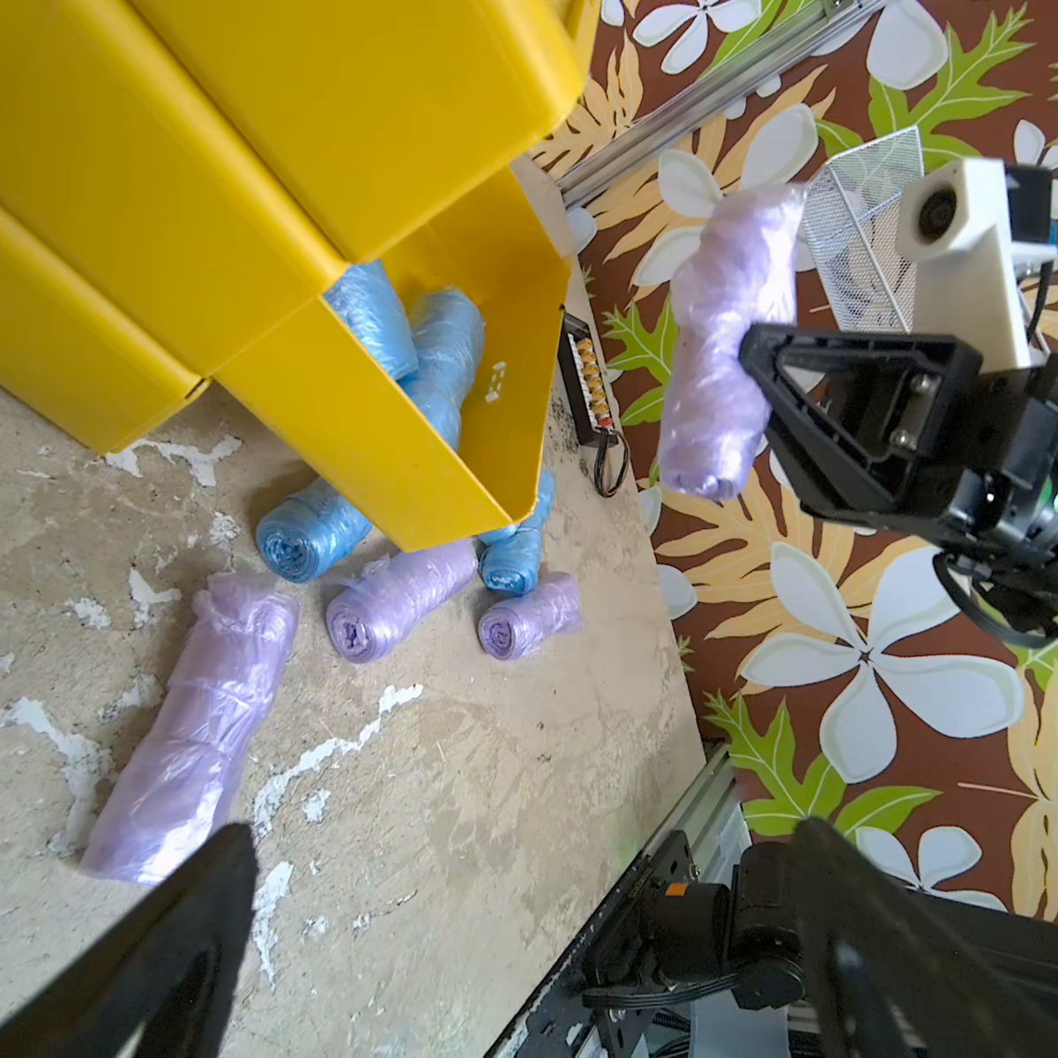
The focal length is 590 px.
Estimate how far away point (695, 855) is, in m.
0.587
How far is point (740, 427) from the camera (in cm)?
23.8
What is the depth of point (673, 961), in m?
0.447
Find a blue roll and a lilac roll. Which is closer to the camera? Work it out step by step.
Blue roll: at (510, 560), depth ≈ 41.2 cm
Lilac roll: at (175, 791), depth ≈ 20.2 cm
Depths: 20.2 < 41.2
Answer: lilac roll
